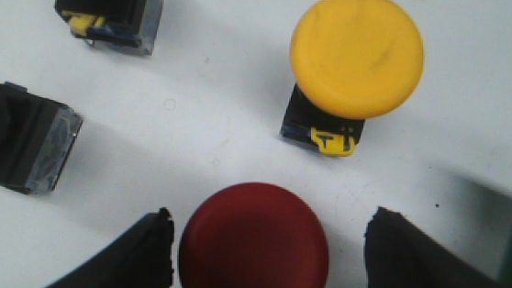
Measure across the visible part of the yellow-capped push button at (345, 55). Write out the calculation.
Real span ≈ 3.7 cm
Edge pixels: (291, 55), (422, 55)
Span in pixels = 422 - 291 = 131 px
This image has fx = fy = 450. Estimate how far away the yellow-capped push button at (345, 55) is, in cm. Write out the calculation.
Depth = focal length · real span / span in pixels = 450 · 3.7 / 131 = 12.7 cm
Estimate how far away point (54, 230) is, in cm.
18.6
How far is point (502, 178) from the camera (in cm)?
19.8
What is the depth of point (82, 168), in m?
0.191
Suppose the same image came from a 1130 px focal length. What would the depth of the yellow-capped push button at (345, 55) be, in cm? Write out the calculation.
Depth = focal length · real span / span in pixels = 1130 · 3.7 / 131 = 31.9 cm
